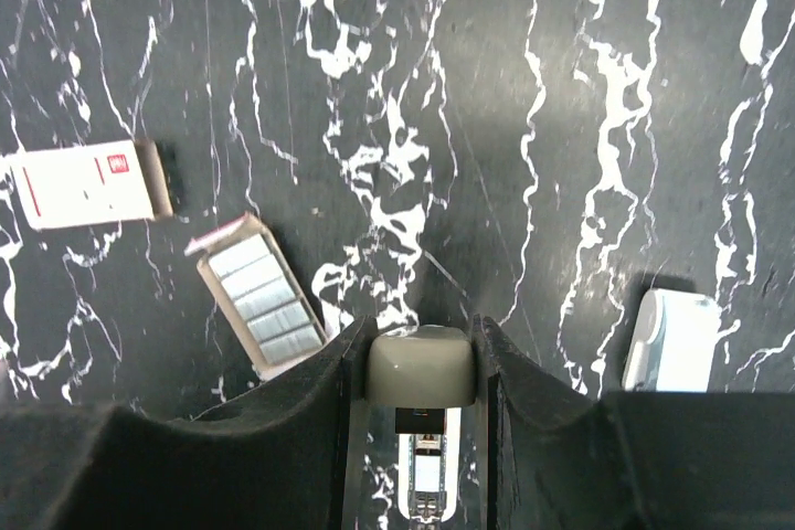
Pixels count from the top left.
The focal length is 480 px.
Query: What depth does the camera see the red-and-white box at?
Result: approximately 234 mm
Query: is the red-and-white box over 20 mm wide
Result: yes
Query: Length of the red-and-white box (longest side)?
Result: approximately 73 mm
